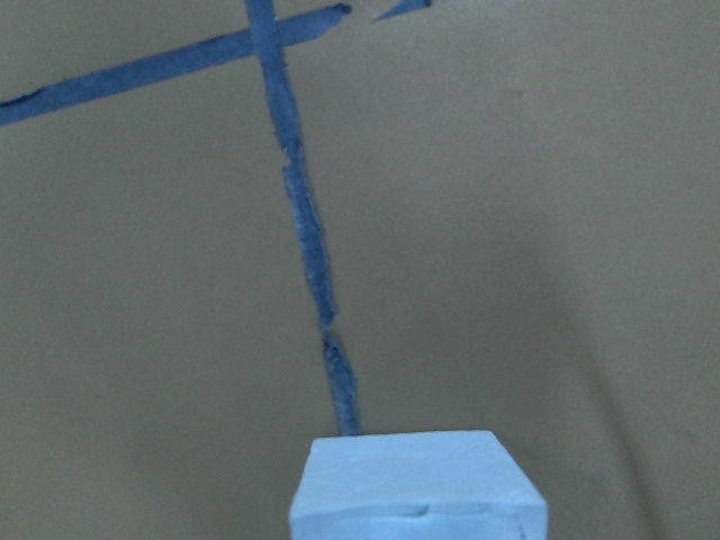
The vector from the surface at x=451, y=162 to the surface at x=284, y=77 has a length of 2.7 inches.
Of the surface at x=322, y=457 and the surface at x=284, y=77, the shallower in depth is the surface at x=322, y=457.
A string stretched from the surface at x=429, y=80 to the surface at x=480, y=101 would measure 0.8 inches.
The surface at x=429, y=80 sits 7.3 inches from the camera.
